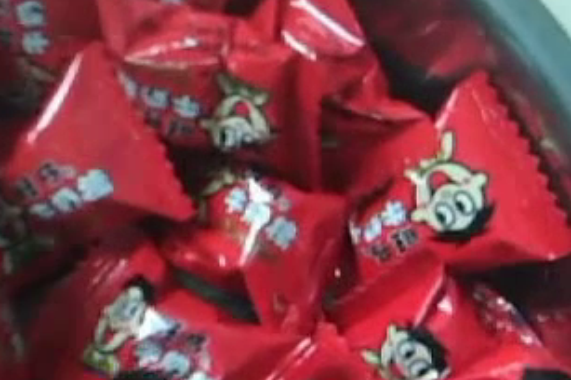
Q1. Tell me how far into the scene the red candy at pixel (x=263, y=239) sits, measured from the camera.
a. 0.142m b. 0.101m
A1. a. 0.142m

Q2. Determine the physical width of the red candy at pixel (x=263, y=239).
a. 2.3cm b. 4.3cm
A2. a. 2.3cm

